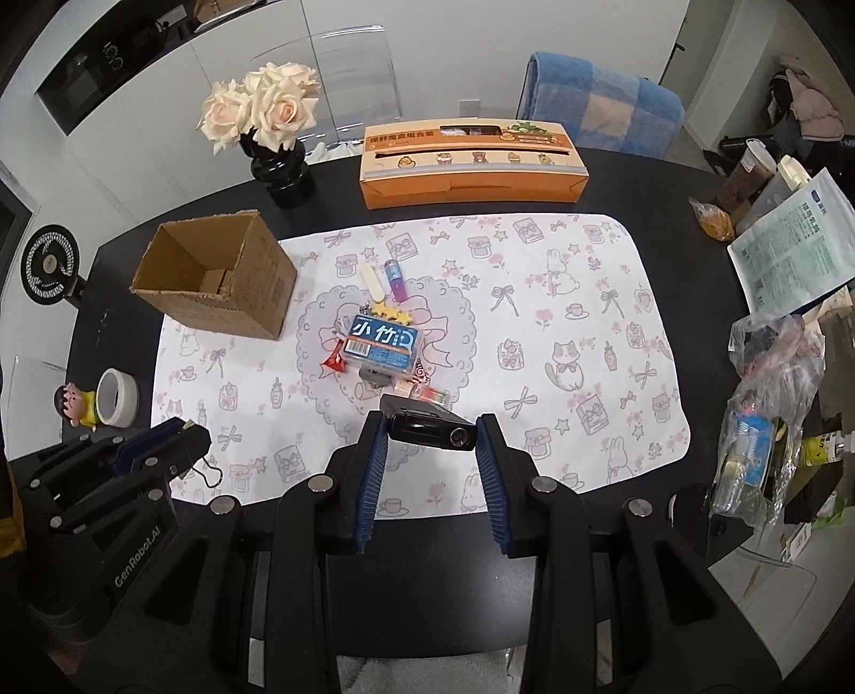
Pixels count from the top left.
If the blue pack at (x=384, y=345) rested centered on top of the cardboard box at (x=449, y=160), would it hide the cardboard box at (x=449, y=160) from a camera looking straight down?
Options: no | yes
no

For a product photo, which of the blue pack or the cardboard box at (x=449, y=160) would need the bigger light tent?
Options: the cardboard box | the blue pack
the cardboard box

